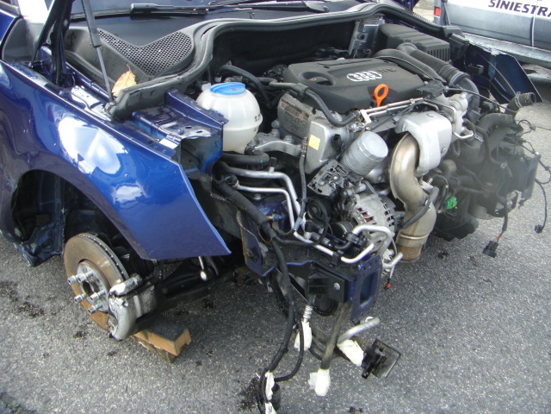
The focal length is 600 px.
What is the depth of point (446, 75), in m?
1.75
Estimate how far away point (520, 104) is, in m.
1.75
